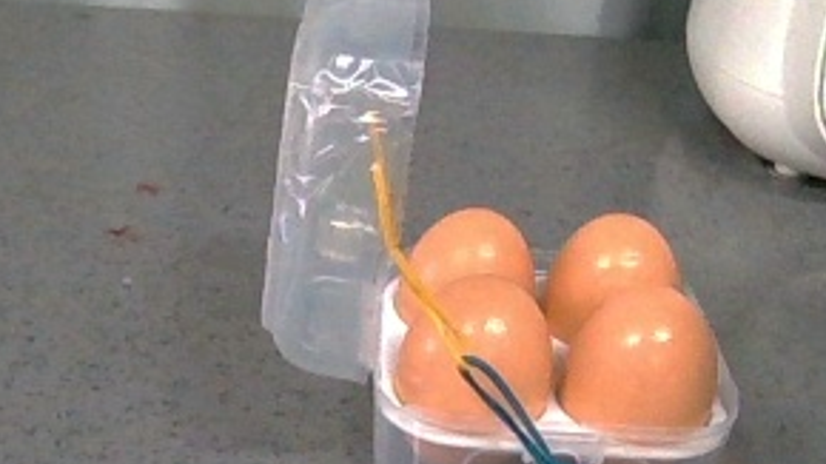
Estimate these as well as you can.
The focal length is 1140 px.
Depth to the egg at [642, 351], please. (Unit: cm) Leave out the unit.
30
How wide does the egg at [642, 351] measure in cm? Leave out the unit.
4
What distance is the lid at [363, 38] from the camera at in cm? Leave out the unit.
26
